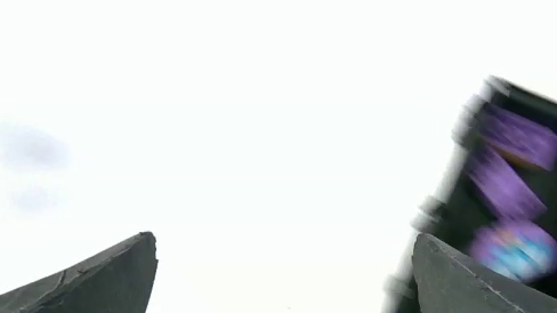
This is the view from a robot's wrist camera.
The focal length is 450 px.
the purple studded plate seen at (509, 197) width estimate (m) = 0.036
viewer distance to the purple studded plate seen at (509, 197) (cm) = 37.8
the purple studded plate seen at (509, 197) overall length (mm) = 67
